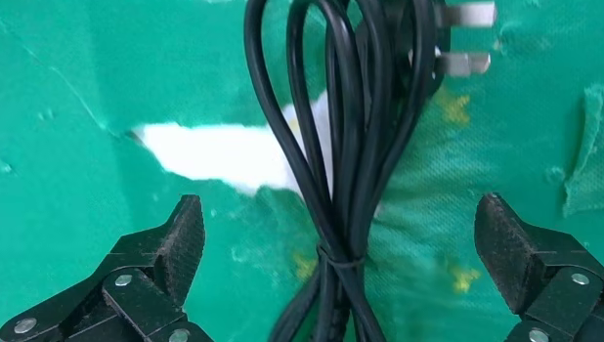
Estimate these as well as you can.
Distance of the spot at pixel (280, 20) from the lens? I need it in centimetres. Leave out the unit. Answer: 16.5
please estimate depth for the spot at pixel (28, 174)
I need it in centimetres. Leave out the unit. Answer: 21.5
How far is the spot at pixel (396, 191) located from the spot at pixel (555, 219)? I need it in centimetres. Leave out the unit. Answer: 6.0
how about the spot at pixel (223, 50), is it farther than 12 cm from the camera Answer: yes
